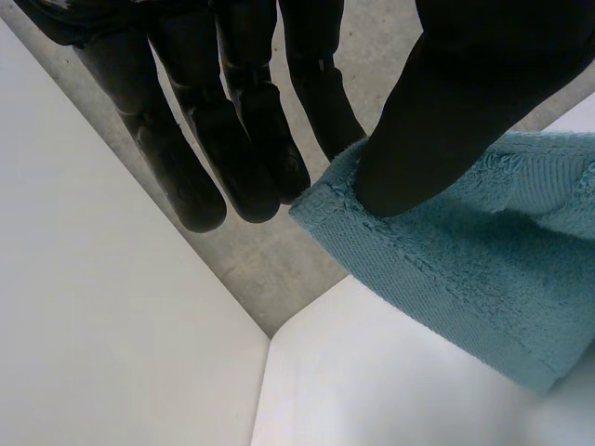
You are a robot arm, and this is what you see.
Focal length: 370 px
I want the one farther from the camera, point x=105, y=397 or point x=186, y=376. Point x=186, y=376 lies farther out.
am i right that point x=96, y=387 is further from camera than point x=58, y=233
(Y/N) N
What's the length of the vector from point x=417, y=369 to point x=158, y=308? I'd say 30.4 cm.
